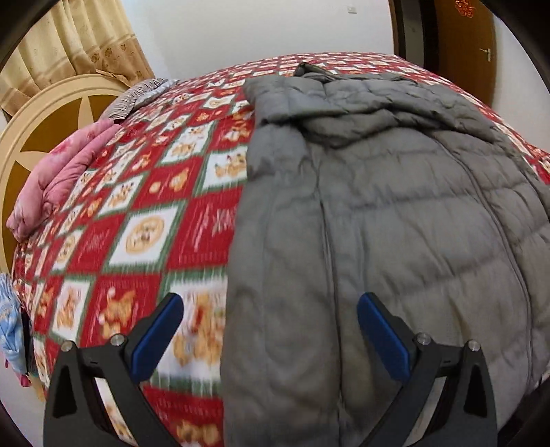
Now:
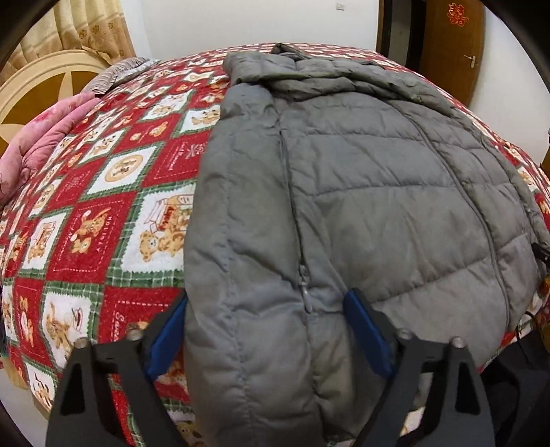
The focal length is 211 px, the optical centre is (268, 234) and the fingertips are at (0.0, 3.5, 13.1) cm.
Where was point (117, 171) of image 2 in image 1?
[138, 238]
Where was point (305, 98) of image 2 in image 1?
[345, 144]
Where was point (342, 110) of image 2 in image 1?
[391, 164]
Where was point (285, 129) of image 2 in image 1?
[326, 199]
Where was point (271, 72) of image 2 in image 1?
[301, 109]
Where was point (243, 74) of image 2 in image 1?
[268, 112]
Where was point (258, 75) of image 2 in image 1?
[286, 113]
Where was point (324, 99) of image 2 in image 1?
[366, 145]
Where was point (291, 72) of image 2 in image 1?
[324, 107]
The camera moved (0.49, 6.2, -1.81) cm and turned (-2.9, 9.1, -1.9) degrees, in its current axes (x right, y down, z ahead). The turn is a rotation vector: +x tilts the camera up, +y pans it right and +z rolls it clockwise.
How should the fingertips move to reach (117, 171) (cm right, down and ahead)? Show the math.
Match in image 1: (138, 238)
Lens distortion: too large to triangulate
Estimated depth ≈ 18.7 cm
Right of the camera ≈ -17.2 cm
Down from the camera ≈ -7.2 cm
From the fingertips = (right, down, depth) - fingertips = (-17.2, -7.2, 18.7) - (0.0, 3.5, 13.1) = (-17.2, -10.7, 5.6) cm
If I closed now, would that point be between the fingertips? no
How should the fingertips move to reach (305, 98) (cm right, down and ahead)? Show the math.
Match in image 1: (345, 144)
Lens distortion: too large to triangulate
Estimated depth ≈ 20.7 cm
Right of the camera ≈ 4.3 cm
Down from the camera ≈ -15.9 cm
From the fingertips = (right, down, depth) - fingertips = (4.3, -15.9, 20.7) - (0.0, 3.5, 13.1) = (4.3, -19.4, 7.6) cm
If I closed now, would that point be between the fingertips? no
